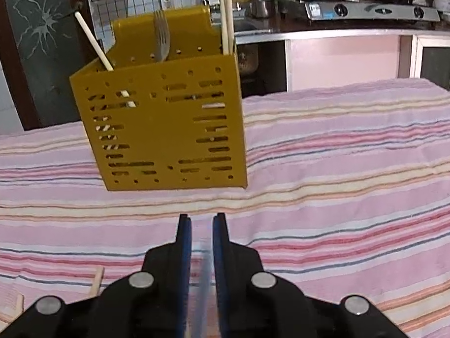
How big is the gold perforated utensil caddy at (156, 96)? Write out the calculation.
Real span ~ 18.2 cm
Edges: (148, 14), (166, 189)
Span in pixels = sqrt((166 - 148)**2 + (189 - 14)**2) = 176 px
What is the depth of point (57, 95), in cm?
162.0
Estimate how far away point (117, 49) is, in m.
0.311
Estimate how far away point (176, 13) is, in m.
0.289
